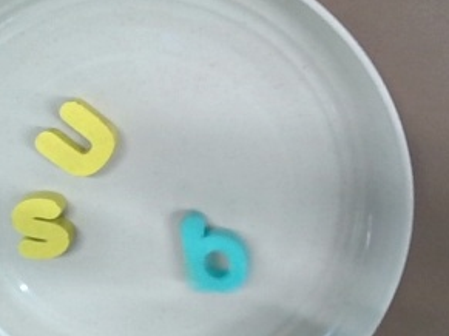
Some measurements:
1. How far does the yellow letter seen at (37, 216) lie from the point of view of this shot? A rough figure will do.
0.22 m.
2. Looking at this picture, how long is the yellow letter seen at (37, 216)? A rough figure will do.
Best guess, 0.03 m.
3. How broad is the yellow letter seen at (37, 216)? A rough figure will do.
Probably around 0.02 m.
